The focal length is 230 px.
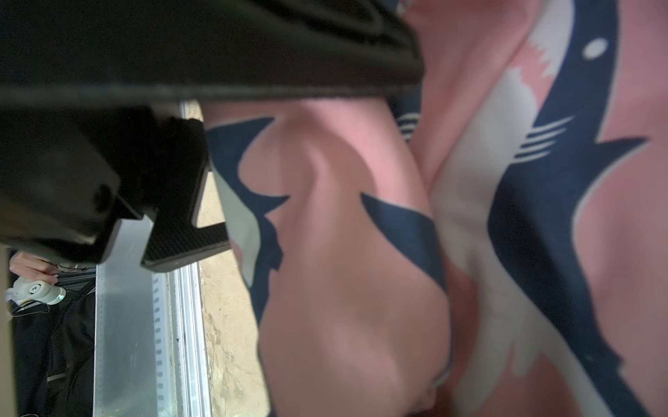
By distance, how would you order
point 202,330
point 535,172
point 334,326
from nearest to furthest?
point 334,326
point 535,172
point 202,330

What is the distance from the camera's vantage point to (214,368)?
204 millimetres

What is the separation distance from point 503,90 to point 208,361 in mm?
272

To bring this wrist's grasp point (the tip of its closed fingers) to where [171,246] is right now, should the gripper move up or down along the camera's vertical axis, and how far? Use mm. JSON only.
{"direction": "up", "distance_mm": 36}

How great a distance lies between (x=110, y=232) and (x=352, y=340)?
0.09m

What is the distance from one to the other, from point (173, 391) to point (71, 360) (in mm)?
769

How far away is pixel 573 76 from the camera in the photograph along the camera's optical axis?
0.07 meters

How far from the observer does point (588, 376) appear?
68mm

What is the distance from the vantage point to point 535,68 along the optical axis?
0.08 meters

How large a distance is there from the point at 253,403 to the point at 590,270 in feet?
0.65

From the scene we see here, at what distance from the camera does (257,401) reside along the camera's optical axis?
164 mm

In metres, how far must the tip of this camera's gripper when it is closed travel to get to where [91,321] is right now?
0.97

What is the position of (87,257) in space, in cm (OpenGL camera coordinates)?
(-8.2, -1.6, -7.8)

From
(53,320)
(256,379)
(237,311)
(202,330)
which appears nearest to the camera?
(256,379)

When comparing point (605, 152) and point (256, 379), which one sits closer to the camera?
point (605, 152)

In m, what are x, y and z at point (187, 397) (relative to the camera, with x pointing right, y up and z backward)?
(-0.142, -0.176, -0.231)

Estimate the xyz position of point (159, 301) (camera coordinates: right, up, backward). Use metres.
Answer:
(-0.215, -0.111, -0.293)

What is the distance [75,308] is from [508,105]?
3.704 ft

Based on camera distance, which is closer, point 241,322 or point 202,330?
point 241,322

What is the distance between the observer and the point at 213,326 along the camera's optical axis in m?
0.21

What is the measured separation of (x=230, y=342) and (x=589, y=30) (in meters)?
0.25

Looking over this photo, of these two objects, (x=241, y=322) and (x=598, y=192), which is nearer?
(x=598, y=192)

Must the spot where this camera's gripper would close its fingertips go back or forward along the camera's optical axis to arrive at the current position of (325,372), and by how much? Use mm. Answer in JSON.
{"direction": "back", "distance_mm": 43}

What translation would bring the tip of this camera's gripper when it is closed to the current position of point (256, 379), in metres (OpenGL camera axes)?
(-0.053, -0.063, -0.070)

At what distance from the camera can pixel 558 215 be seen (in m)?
0.07

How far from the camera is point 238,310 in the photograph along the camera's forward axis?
7.31 inches

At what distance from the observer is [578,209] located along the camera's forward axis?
0.231 feet
